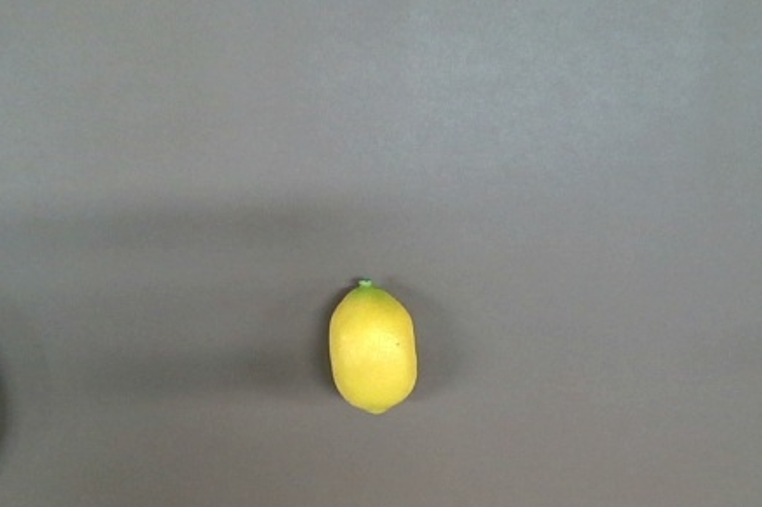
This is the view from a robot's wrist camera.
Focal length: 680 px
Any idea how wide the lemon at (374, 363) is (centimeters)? Roughly 5.8 centimeters.
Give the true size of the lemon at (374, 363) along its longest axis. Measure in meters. I'd put the lemon at (374, 363) at 0.089 meters.
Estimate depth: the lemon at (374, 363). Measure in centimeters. It's about 44.7 centimeters away.
